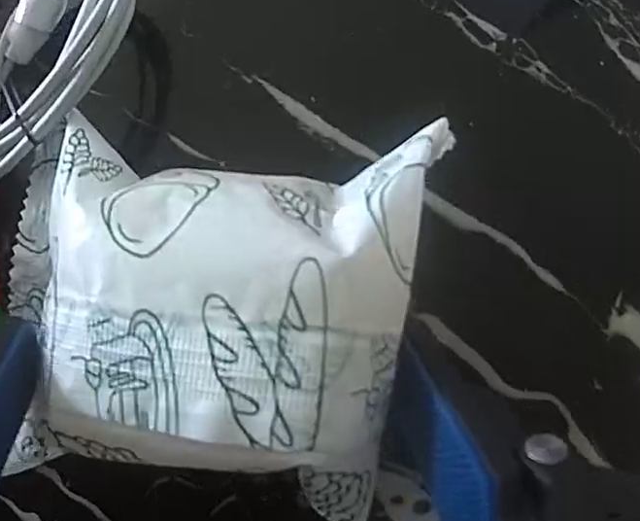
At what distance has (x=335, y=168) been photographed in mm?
159

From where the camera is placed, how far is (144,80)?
0.157 m

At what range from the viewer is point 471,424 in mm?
90

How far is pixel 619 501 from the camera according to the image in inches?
3.02

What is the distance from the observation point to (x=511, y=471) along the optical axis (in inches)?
3.19

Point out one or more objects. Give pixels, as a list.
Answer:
- white bread-printed packet [232,300]

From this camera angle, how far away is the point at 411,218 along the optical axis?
10.1 centimetres

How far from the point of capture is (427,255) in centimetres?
15.7
